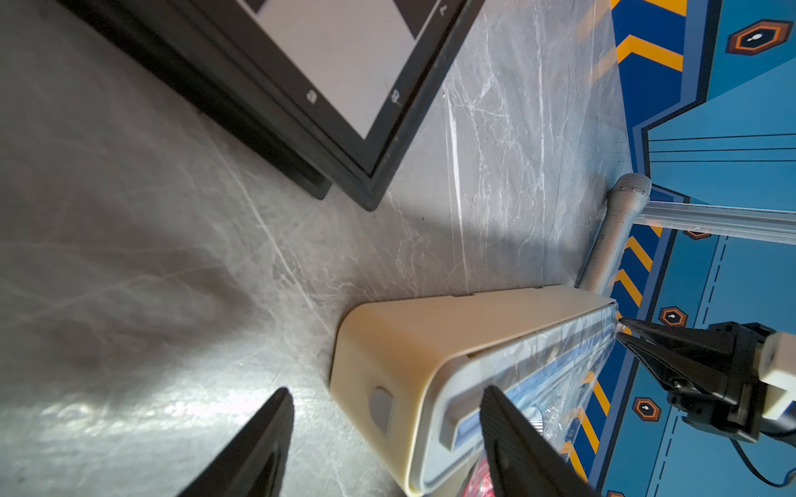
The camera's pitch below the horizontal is 45 deg.
